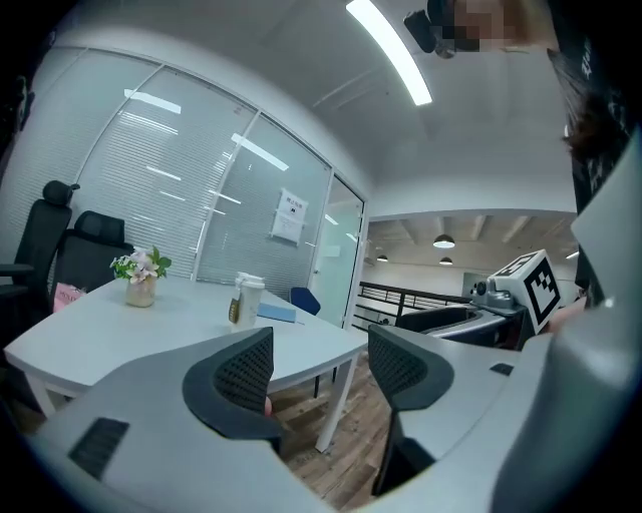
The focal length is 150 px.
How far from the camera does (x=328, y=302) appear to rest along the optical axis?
7.055 feet

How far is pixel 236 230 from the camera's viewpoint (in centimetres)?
113.5

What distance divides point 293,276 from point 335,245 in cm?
86.2

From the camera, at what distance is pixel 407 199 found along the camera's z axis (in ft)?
7.559

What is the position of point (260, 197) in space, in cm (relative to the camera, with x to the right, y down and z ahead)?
(-55.3, -52.4, 125.7)

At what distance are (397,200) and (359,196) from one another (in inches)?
27.10

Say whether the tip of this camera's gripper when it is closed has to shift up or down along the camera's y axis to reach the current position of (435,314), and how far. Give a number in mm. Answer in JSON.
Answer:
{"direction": "down", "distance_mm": 35}

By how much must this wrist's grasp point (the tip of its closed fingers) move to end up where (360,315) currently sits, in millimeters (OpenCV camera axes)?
(771, 1143, 2783)

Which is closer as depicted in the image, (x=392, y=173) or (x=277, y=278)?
(x=277, y=278)

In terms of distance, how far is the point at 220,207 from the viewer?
3.365 feet

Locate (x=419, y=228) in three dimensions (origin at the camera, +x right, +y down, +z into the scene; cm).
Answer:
(324.1, -90.2, 448.4)

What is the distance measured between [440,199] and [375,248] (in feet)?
10.364

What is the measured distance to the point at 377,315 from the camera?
273.9 centimetres

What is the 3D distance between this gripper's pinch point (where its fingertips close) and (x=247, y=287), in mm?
365

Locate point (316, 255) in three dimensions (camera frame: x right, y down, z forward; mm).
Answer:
(-65, 0, 1776)

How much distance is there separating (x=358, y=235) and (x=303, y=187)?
1.336 metres

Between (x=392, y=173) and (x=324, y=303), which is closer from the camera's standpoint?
(x=324, y=303)

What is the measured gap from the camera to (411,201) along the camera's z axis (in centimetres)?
225.1

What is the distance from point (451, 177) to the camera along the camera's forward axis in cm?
187.4

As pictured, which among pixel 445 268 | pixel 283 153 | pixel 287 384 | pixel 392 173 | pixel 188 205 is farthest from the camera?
pixel 445 268

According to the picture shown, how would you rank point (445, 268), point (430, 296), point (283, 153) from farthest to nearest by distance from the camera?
point (445, 268) → point (430, 296) → point (283, 153)

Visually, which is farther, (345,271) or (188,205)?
(345,271)

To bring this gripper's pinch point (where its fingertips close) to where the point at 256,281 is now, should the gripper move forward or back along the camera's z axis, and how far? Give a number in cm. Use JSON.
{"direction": "forward", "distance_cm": 31.3}

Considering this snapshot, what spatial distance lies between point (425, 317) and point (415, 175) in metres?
3.020

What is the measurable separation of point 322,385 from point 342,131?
131.98 inches

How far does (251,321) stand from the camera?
16.31 inches

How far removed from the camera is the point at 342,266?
2313 millimetres
